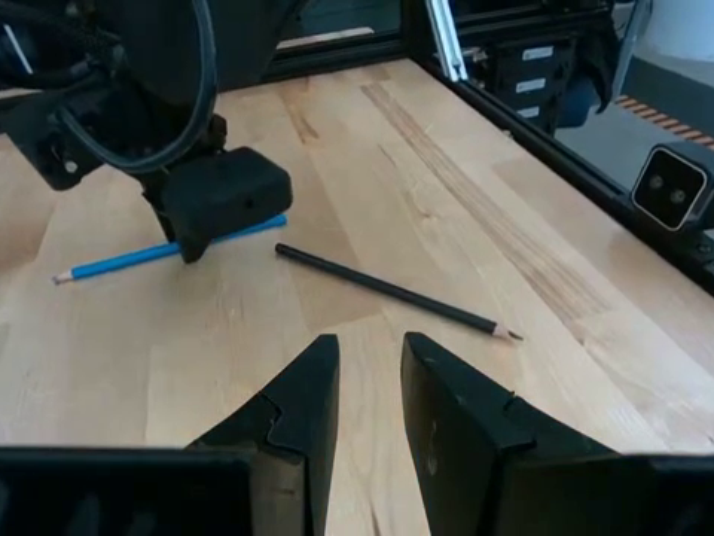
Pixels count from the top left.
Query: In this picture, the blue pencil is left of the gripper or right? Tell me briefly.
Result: I'd say left.
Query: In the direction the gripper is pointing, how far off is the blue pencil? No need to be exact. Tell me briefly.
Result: It's 9 in.
